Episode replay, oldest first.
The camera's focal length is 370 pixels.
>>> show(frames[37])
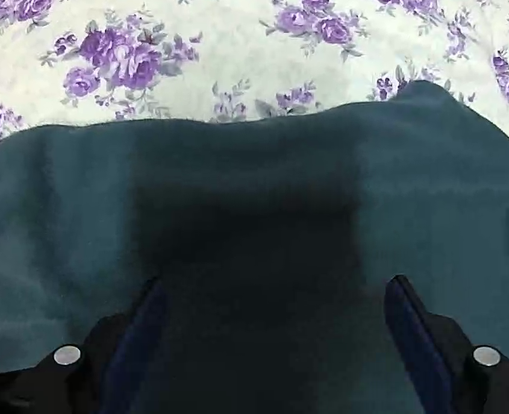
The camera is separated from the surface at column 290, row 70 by 6.7 inches.
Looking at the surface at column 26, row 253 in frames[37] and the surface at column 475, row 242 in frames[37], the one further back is the surface at column 475, row 242 in frames[37].
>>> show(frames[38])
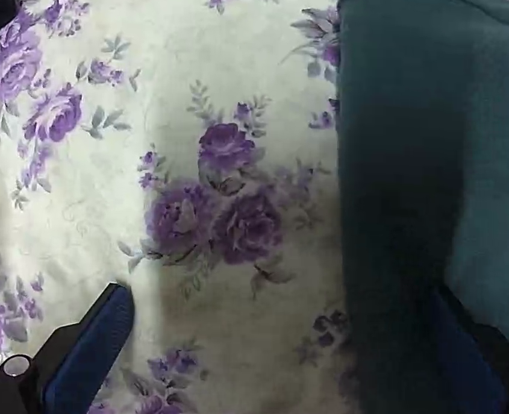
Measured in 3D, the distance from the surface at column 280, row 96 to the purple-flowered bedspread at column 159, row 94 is 1.5 inches.
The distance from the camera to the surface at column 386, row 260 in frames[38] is 4.1 inches.
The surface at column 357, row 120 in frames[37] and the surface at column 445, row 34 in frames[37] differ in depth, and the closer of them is the surface at column 357, row 120 in frames[37].
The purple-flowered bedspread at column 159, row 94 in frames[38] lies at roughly 4.4 inches from the camera.
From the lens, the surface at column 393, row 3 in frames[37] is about 7.6 inches away.
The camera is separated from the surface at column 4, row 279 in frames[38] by 4.0 inches.
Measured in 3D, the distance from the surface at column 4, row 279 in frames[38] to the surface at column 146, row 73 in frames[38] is 3.2 inches.
